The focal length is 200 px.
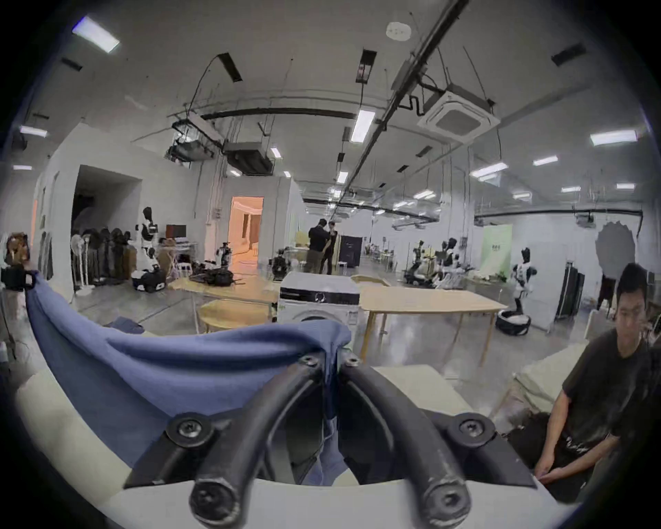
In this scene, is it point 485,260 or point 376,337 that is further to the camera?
point 485,260

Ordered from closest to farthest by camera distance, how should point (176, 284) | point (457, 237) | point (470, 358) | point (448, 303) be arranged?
point (176, 284), point (448, 303), point (470, 358), point (457, 237)

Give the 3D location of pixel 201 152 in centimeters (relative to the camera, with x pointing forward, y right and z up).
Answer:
(408.3, -356.9, 312.3)

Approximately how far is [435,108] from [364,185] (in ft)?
21.725

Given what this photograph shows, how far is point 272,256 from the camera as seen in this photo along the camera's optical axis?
6078 millimetres

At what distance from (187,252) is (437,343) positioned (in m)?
5.957

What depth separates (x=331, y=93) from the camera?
3.105 m

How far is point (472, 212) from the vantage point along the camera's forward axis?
5.324 meters

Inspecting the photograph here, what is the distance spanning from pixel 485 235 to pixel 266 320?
17.717ft

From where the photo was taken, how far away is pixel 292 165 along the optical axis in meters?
8.459

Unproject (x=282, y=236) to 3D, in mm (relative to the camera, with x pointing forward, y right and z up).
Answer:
(6069, -1537, 905)

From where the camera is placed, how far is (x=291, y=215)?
6624mm

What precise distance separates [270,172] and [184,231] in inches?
127.21

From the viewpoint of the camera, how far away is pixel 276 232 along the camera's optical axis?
19.769 ft

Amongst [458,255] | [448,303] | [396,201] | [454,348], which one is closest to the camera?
[448,303]

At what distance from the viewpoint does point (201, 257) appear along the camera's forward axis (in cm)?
510.3

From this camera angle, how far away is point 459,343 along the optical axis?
2.282 metres

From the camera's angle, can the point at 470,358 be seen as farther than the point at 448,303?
Yes

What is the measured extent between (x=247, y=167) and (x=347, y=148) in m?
4.406

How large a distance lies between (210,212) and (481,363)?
23.172 feet

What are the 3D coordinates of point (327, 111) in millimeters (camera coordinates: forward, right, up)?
(3015, -61, 2927)

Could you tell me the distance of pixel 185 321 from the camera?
2.020 meters

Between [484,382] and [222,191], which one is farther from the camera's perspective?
[222,191]
